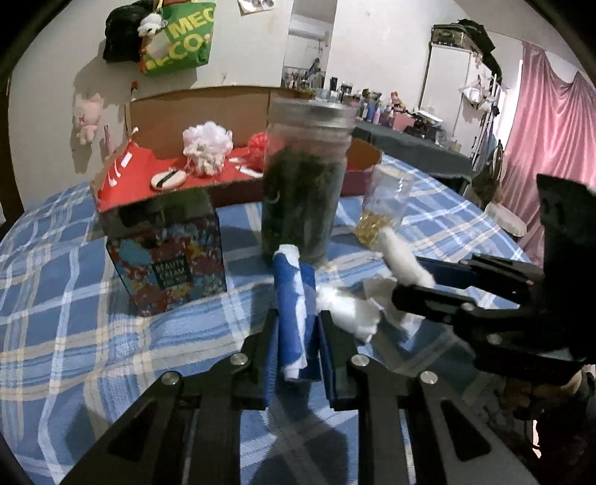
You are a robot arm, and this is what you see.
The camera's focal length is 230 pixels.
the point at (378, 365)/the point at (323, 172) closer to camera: The point at (378, 365)
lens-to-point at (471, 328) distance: 3.6 in
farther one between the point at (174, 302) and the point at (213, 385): The point at (174, 302)
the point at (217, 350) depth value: 4.8 in
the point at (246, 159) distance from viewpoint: 14.8 in
